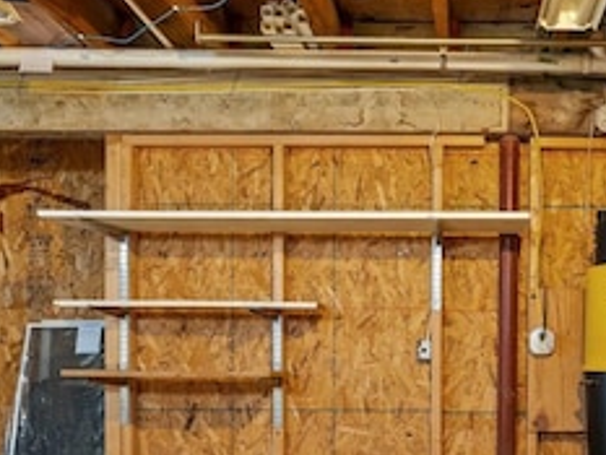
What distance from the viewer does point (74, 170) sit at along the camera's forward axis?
4.42 metres

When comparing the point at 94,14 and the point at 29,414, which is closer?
the point at 94,14

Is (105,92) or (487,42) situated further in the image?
(105,92)

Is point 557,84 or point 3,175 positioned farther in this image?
point 3,175

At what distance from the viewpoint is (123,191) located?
11.7 ft

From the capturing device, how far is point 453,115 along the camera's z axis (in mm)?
3176

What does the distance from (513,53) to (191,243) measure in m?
1.68

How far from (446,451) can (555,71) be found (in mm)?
1714

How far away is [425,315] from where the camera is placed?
10.4ft

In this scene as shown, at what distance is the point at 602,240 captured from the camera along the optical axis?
2750mm

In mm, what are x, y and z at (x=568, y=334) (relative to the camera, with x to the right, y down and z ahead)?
(1156, 453, 2930)

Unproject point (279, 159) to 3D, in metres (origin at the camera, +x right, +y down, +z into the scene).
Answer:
(-0.07, -0.28, 3.40)

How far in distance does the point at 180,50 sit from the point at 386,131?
2.90 ft

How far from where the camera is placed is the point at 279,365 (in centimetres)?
329

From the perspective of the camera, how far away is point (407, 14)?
335 centimetres

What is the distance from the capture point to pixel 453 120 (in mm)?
3176

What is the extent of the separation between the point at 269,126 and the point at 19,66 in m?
1.00

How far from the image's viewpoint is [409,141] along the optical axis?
3.28 m

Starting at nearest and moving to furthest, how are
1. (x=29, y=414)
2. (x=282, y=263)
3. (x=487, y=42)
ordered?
(x=487, y=42), (x=282, y=263), (x=29, y=414)

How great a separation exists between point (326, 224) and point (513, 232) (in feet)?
2.67

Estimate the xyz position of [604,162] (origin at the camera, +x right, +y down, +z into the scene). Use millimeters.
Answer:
(1356, -305, 3081)

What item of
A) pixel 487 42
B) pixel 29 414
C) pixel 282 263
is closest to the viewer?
pixel 487 42

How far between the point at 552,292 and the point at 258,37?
5.12 feet
